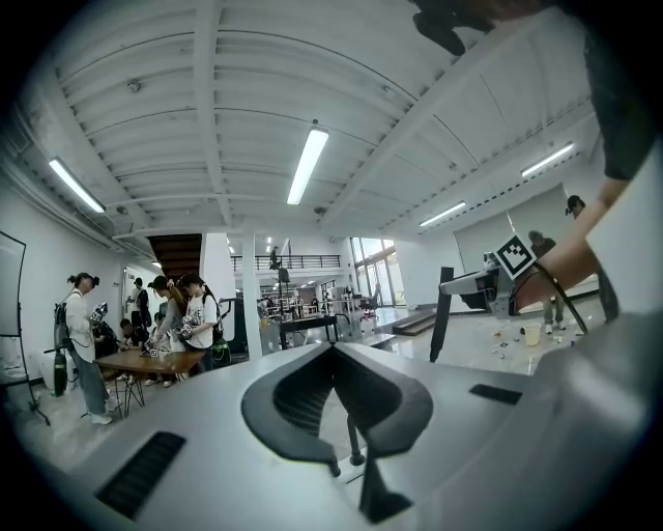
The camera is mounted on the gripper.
### From this vantage point, how far off is point column 328, row 120, in meters?
The camera is 1.27 metres from point column 328, row 120.

### camera to point column 415, row 331 distance pls
Answer in meters.
3.25 metres from the camera.

### Estimate how far point column 328, row 120 lies from point column 423, row 327 in the physical scene. Answer in meters.
Straight line: 4.36 metres.

### For this image, is point column 215, row 270 less than 6 metres away from the camera?
yes

### How distant is point column 193, row 191 from point column 415, row 331, in meters?
5.11 metres

### How far back from the lens is point column 407, row 343, in meters?
I'd estimate 2.85 metres.

